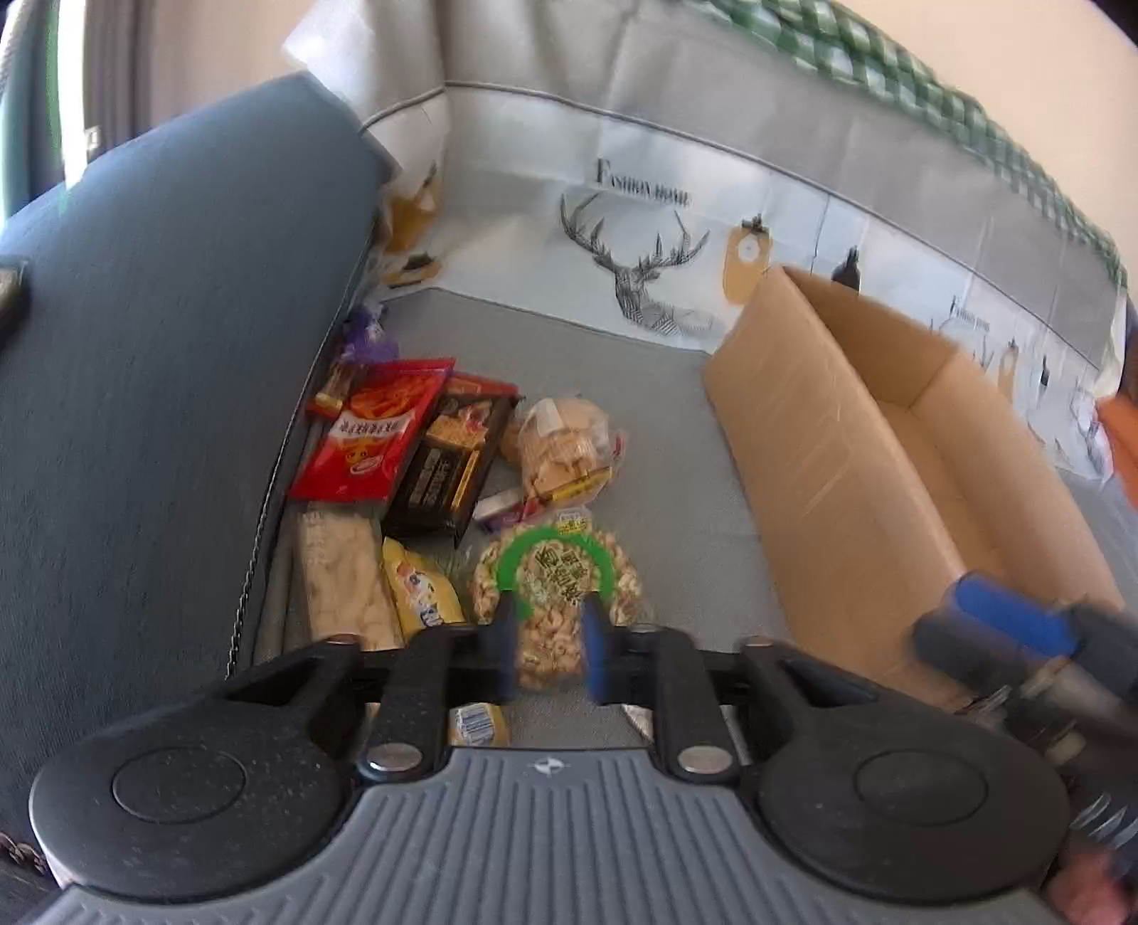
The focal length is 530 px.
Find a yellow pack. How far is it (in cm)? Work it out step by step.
Location: (420, 591)
Opposite edges: (390, 591), (444, 574)
Size in pixels = √((444 − 390)² + (591 − 574)²) = 57 px
Real size ≈ 2.6 cm
Distance = focal length × real size / size in pixels = 530 × 2.6 / 57 = 24.2 cm
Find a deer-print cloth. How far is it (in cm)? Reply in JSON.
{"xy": [641, 235], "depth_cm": 56.0}
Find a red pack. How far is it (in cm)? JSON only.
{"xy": [374, 435], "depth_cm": 29.2}
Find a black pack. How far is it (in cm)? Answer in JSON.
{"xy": [452, 467], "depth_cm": 28.9}
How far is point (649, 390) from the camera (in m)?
0.421
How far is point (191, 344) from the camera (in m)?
0.147
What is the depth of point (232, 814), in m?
0.043
